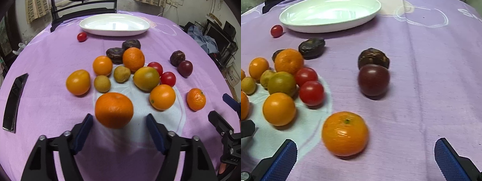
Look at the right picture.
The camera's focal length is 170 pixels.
[INFO] width (the lone mandarin at column 345, row 133) (centimeters): 4.3
